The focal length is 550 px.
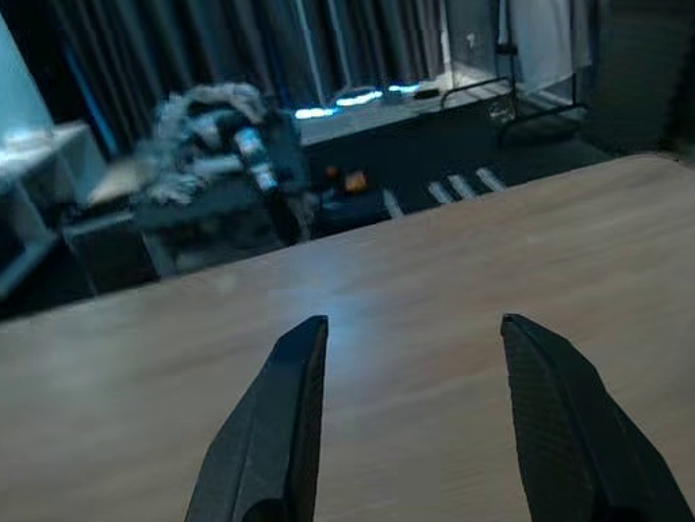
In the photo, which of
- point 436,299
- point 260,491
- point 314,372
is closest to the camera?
point 260,491

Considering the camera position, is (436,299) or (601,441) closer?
(601,441)

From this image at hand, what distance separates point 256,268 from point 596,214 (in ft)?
0.97

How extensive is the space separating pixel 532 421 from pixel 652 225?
0.38m

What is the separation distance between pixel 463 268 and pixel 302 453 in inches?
14.25

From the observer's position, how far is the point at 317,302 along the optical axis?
0.42 metres

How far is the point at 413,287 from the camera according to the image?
41.1 cm

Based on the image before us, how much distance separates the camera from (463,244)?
17.80 inches

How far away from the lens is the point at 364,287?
16.80 inches

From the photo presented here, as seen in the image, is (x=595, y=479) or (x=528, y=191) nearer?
(x=595, y=479)

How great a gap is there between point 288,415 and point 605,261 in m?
0.36

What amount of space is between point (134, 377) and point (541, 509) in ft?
1.19

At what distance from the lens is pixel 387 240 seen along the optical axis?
19.35 inches

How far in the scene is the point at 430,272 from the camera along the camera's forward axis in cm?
42.5

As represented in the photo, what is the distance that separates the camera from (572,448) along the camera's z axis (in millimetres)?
72

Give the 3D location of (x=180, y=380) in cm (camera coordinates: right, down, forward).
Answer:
(-11.3, 8.1, 37.3)

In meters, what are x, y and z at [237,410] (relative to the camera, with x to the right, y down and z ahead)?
(-0.016, 0.021, 0.078)

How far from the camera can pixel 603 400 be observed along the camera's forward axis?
2.96 inches

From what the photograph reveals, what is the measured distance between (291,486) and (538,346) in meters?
0.05

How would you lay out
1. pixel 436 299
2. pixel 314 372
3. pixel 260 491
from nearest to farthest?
pixel 260 491 < pixel 314 372 < pixel 436 299

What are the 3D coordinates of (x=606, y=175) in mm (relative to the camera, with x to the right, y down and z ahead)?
(240, -80, 505)

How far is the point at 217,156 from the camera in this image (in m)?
1.64

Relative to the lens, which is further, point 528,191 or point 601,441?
point 528,191
